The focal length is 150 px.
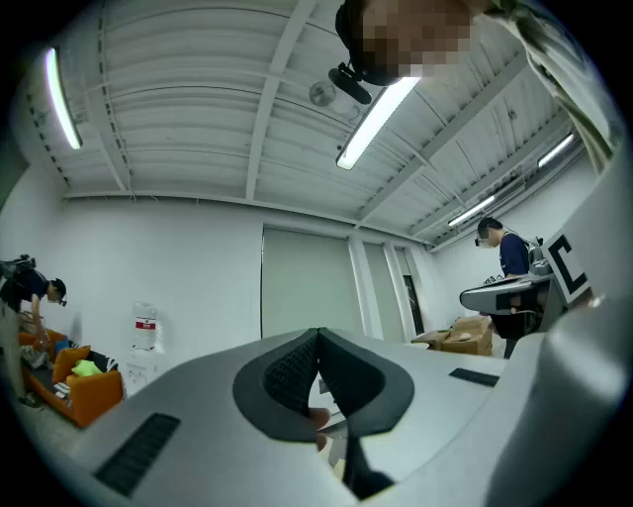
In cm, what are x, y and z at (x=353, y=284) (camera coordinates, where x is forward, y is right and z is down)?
(243.7, 62.4, 47.2)

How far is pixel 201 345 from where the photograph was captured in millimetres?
1147

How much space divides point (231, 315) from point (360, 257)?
2118 millimetres

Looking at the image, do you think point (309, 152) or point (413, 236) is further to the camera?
point (413, 236)

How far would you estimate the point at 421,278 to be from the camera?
316.8 centimetres

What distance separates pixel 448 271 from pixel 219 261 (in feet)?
17.587

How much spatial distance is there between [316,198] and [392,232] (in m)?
1.927

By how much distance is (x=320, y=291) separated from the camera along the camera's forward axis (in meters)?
2.111

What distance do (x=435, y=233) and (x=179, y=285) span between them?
554.7 cm

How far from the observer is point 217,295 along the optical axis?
1.423 m

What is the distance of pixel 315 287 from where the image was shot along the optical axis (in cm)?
210.0

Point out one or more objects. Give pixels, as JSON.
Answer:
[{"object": "white container", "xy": [144, 332]}]

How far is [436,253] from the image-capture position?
12.894 ft

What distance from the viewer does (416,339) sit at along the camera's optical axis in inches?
79.97

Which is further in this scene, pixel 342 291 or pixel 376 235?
pixel 376 235

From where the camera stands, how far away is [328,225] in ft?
8.227

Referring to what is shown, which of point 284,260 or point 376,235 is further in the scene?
point 376,235

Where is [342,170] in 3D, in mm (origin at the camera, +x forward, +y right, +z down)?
(1812, 351, -1137)
